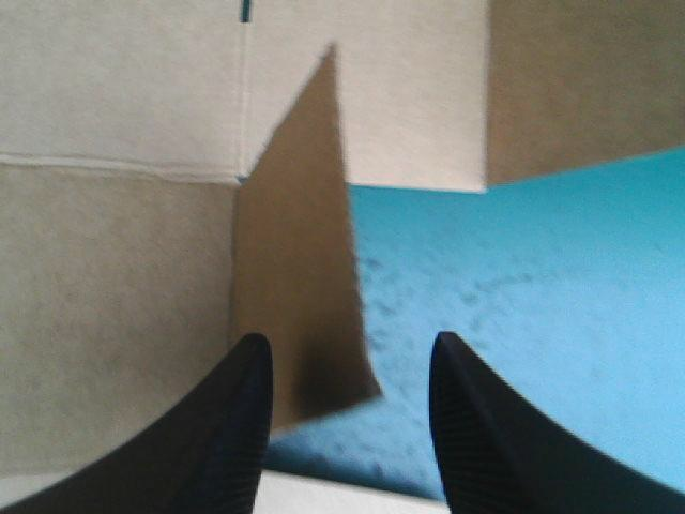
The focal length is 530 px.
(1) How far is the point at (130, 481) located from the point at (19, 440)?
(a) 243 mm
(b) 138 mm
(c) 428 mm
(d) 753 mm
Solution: (b) 138 mm
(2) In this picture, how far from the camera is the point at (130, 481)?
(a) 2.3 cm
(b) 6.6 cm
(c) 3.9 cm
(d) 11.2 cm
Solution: (b) 6.6 cm
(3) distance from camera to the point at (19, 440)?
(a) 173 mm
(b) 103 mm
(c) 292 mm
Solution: (a) 173 mm
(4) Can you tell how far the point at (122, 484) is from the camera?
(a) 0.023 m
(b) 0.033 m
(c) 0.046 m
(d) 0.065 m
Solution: (d) 0.065 m
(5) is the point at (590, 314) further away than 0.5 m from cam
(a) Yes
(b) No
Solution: (b) No
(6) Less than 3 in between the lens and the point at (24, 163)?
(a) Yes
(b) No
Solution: (b) No
